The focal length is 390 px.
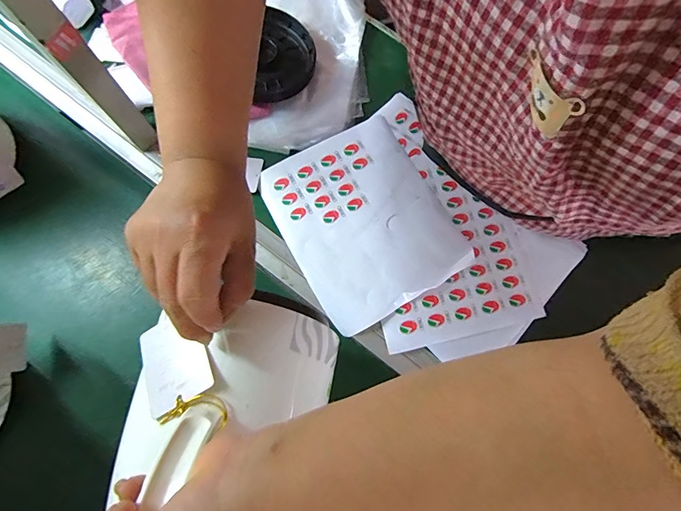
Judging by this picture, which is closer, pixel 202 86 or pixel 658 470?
pixel 658 470

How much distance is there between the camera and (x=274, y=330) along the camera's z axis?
0.960 feet

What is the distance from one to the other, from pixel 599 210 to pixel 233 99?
0.952 ft

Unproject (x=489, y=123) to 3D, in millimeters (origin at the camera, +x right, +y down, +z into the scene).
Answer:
(116, -103, 300)

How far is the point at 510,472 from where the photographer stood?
16.9 cm

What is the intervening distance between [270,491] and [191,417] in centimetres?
9.6

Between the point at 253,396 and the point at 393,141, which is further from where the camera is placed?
the point at 393,141

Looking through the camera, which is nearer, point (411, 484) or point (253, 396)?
point (411, 484)

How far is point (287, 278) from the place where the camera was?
45.1 centimetres

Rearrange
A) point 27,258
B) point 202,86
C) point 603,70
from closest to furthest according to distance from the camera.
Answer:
point 603,70 < point 202,86 < point 27,258

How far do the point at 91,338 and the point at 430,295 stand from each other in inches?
15.53

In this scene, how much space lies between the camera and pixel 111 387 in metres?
0.43

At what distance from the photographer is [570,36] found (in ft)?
0.57

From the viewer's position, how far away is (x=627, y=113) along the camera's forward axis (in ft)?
0.68

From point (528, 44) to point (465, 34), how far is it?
42 mm

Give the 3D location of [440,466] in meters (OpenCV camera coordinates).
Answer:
(0.045, 0.095, 0.175)

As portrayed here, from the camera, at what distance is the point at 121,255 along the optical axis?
0.47 m

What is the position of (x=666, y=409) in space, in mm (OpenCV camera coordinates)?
(133, 63, 157)

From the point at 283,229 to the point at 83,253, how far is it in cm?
24.4

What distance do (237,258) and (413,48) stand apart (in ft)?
0.67

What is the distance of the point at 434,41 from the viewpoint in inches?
10.78

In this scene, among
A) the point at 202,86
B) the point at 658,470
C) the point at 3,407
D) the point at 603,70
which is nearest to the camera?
the point at 658,470

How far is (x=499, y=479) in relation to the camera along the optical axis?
0.17 meters
